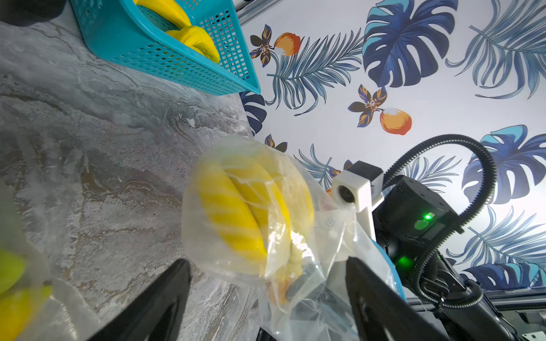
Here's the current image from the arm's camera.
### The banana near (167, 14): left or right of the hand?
Left

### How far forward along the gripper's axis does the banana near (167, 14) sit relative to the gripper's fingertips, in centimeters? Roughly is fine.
36 centimetres

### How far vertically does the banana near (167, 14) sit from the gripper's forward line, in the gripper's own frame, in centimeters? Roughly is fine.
Up 15 centimetres

